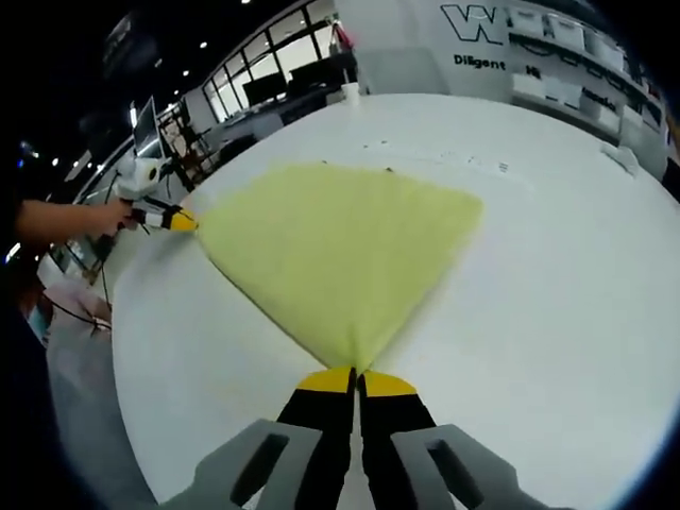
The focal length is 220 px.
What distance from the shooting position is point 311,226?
0.227m

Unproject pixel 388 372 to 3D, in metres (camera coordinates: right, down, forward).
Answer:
(0.022, 0.067, 0.129)

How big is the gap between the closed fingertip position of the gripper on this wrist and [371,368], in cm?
1.2

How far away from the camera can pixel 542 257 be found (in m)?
0.145

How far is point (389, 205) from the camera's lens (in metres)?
0.222

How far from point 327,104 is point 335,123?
6.270 feet

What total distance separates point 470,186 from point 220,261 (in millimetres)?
307

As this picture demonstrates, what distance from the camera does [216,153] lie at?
3.454 m

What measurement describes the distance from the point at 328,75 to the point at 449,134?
2.609m

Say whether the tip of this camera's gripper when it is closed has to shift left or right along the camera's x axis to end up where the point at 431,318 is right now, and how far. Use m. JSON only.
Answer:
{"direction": "right", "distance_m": 0.043}

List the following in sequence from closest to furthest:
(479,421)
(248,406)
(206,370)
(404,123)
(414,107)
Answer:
(479,421), (248,406), (206,370), (404,123), (414,107)

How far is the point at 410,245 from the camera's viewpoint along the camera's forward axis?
0.594ft

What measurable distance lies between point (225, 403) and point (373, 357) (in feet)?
0.403

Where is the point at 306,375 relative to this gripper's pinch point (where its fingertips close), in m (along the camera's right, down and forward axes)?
(-0.043, 0.019, 0.010)

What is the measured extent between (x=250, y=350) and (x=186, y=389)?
0.087m

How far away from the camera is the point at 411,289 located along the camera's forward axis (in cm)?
15.2

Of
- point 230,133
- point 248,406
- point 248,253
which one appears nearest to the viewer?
point 248,406

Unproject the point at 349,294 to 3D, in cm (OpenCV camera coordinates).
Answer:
(-0.3, 2.1, 16.0)

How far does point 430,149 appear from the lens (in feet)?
0.986

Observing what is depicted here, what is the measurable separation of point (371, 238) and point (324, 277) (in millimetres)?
54

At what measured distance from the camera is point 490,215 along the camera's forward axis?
0.189 m

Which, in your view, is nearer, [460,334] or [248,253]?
[460,334]

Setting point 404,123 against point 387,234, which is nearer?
point 387,234

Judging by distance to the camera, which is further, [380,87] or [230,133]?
[230,133]

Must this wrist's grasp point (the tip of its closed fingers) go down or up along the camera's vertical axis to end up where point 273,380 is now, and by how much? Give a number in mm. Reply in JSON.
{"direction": "down", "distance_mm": 27}

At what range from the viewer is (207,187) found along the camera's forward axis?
0.478 m

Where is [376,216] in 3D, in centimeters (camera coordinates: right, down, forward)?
(2.3, -4.9, 21.5)
